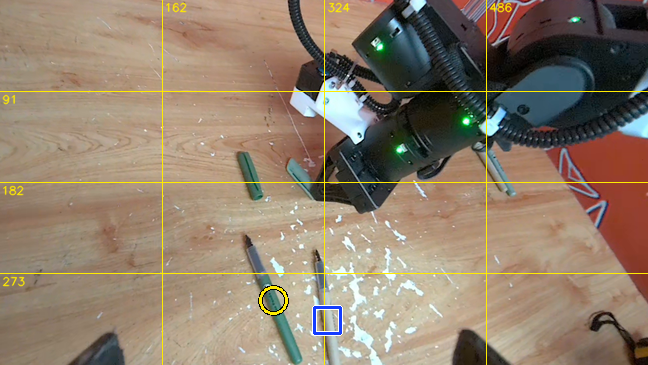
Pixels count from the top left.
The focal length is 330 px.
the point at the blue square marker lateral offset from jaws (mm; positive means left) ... -48
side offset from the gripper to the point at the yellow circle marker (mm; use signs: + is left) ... 6
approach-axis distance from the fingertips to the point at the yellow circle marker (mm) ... 173
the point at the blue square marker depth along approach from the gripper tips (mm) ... 171
